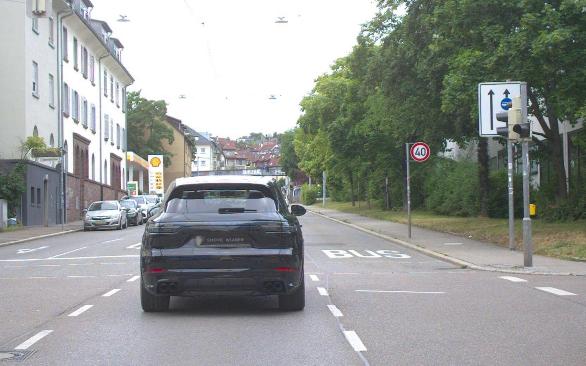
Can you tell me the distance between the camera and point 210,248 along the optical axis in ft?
43.2

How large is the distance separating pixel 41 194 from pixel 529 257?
110 ft

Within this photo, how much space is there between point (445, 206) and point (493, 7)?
92.7ft

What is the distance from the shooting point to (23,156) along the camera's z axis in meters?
54.0

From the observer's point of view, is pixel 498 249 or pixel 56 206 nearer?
pixel 498 249

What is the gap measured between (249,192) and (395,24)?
29.1 metres

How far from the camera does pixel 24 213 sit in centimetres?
5328

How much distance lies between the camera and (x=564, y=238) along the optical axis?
28.1 metres

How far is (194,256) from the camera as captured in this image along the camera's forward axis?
43.2 ft

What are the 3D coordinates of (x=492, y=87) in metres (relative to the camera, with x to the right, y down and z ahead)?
(4.67, -2.23, 27.67)

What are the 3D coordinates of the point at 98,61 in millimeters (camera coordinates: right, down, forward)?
(-12122, -7517, 73239)

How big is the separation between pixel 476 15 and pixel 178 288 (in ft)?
60.6

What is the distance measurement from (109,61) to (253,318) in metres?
66.4

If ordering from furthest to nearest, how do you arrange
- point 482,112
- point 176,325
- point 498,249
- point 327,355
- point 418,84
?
point 418,84 → point 482,112 → point 498,249 → point 176,325 → point 327,355

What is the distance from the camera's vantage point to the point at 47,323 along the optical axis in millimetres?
13179

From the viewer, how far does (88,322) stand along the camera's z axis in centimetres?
1322

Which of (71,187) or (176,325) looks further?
(71,187)

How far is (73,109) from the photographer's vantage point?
209ft

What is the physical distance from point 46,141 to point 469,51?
24.9 m

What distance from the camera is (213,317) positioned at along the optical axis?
1368 cm

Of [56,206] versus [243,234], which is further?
[56,206]

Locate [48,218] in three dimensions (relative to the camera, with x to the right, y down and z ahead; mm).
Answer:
(-11671, 1668, 56176)

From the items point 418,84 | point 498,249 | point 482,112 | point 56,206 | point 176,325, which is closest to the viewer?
point 176,325
